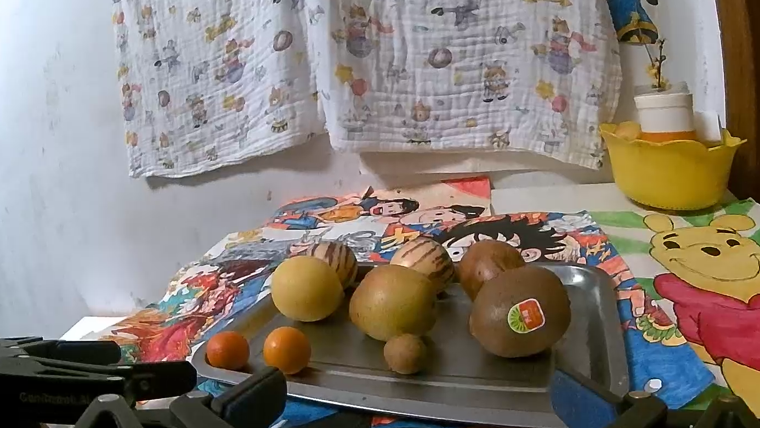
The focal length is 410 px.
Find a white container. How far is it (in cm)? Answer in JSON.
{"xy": [668, 112], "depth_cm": 41.3}
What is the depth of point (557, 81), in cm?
53.1
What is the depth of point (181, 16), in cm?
58.1
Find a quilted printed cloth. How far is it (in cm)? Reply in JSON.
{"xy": [272, 21], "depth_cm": 55.8}
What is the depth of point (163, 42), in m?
0.608
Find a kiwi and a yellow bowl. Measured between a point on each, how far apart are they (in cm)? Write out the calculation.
Kiwi: at (519, 315), depth: about 23.3 cm
Yellow bowl: at (683, 174), depth: about 40.6 cm
Gap in the image plane: about 29.4 cm
Depth gap = 40.6 - 23.3 = 17.3 cm
Distance = sqrt(gap in the image plane^2 + depth gap^2) = sqrt(29.4^2 + 17.3^2) = 34.1 cm
